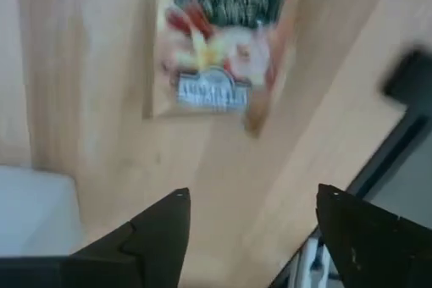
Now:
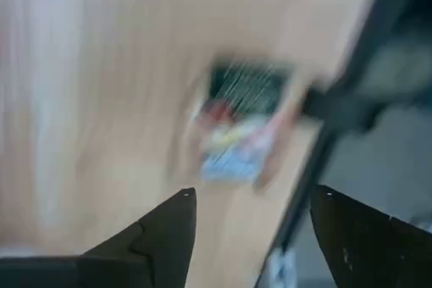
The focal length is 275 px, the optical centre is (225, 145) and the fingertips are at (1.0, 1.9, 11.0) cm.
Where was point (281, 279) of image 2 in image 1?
[316, 268]
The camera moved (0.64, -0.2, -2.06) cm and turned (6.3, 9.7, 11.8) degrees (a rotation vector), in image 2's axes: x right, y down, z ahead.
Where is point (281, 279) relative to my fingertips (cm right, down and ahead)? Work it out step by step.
Match in image 1: (316, 268)
Lens distortion: small, but the shift is too small to rely on once the turn is undone
Depth ~ 21.1 cm
Right of the camera = (x - centre x) * depth / focal length = (281 - 225) * 21.1 / 275 = 4.3 cm
Down from the camera = (y - centre y) * depth / focal length = (279 - 145) * 21.1 / 275 = 10.3 cm
Offset = (right, down, depth) - fingertips = (4.3, 10.3, 21.1) - (1.0, 1.9, 11.0) = (3.3, 8.4, 10.1) cm
Would the fingertips close on that exact spot? no
